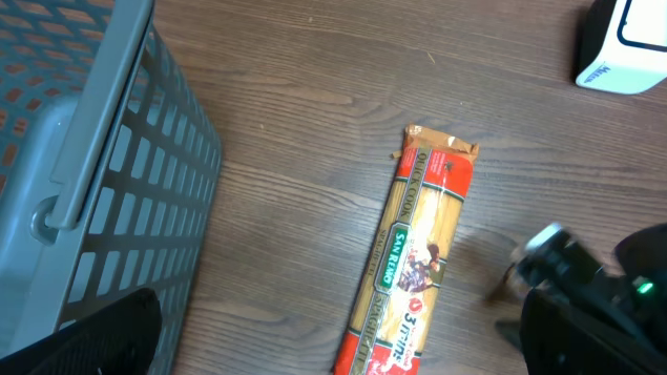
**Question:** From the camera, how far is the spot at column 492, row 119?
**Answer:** 44.0 cm.

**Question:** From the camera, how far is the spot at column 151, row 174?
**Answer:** 24.1 cm.

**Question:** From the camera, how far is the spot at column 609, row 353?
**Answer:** 6.2 cm.

